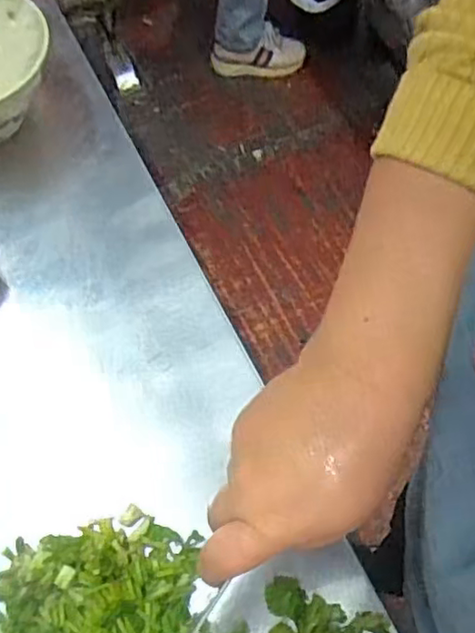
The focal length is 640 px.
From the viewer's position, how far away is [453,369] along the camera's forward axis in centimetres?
26.5

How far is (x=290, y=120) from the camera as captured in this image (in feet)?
6.03

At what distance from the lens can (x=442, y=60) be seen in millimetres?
278

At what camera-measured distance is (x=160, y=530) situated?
1.432 feet

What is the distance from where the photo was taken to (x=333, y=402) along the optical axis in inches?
10.99

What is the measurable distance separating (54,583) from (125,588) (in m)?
0.05

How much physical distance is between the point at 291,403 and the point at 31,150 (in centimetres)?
44.1

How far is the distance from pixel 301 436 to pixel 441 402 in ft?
0.21

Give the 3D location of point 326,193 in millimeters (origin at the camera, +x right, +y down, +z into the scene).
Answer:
(226, -293, 1679)

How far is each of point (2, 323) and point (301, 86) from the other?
1.57 meters

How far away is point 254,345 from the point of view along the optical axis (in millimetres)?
1427

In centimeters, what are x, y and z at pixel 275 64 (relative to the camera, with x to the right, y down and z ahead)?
(10.7, -66.4, 187.8)

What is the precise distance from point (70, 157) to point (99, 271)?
13.4cm

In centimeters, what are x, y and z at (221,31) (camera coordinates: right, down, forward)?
(-3.9, -69.9, 175.8)

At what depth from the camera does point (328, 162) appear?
5.593ft

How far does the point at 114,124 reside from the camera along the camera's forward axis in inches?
25.71

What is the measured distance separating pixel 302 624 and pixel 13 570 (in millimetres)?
201

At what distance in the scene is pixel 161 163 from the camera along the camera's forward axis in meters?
1.64
